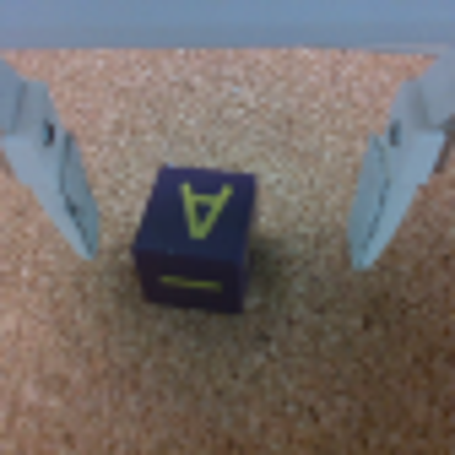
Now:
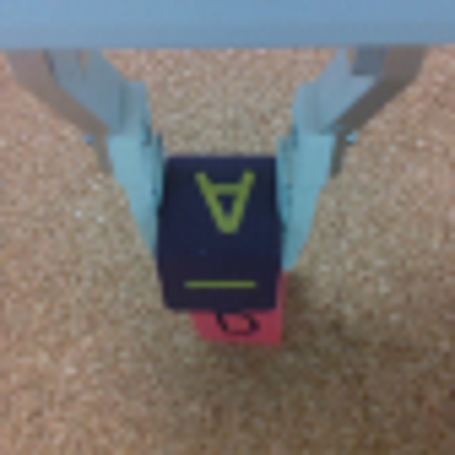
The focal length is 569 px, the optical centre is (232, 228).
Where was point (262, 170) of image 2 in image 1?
moved
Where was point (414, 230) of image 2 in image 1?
out of view
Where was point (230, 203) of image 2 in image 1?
moved
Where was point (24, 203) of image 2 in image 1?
out of view
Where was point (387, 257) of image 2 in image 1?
out of view
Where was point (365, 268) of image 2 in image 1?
out of view
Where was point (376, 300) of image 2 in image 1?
out of view
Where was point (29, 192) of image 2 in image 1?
out of view
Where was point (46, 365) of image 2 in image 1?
out of view
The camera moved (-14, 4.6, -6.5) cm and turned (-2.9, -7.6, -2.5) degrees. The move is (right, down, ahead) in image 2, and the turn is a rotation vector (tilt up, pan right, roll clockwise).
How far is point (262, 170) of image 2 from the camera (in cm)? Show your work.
Match in image 1: it moved, so can't triangulate
Estimated depth ≈ 17.1 cm
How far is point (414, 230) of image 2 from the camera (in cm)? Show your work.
Match in image 1: out of view, so can't triangulate
Estimated depth ≈ 25.5 cm
